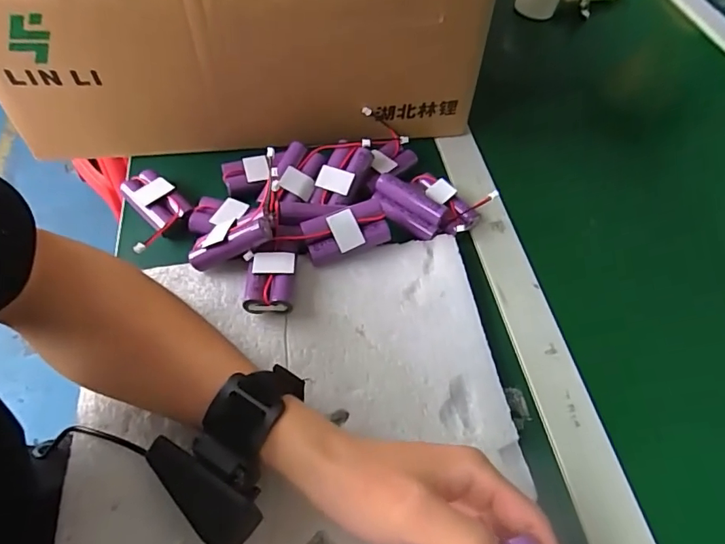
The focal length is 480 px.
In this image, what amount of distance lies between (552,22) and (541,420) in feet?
1.96

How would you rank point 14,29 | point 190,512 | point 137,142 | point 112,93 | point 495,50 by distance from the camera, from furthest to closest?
1. point 495,50
2. point 137,142
3. point 112,93
4. point 14,29
5. point 190,512

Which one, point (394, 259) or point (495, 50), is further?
point (495, 50)

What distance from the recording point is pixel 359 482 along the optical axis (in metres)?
0.22

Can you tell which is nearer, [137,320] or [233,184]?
[137,320]

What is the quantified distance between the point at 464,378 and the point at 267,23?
0.29 metres

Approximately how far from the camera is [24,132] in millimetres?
412

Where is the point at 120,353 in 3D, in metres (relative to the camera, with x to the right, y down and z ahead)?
(-0.142, 0.048, 0.283)

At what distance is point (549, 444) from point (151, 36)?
40.6 cm

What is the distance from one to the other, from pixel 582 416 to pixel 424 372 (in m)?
0.11

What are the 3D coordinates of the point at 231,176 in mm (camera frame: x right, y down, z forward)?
(-116, -85, 428)

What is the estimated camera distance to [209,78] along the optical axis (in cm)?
39.5

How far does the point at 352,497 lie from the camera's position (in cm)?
22.0

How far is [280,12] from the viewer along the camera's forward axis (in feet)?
1.15

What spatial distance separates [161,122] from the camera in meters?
0.42

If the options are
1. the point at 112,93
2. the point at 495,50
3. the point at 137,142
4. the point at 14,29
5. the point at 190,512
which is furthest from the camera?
the point at 495,50

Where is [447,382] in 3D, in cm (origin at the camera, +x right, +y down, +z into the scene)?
(5.9, 7.7, 33.7)

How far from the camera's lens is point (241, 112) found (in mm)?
428

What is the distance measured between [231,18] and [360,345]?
25.5cm

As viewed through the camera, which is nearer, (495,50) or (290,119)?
(290,119)

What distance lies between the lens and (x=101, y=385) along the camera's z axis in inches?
11.74

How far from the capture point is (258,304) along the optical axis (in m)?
0.34

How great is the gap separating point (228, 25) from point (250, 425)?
284 millimetres
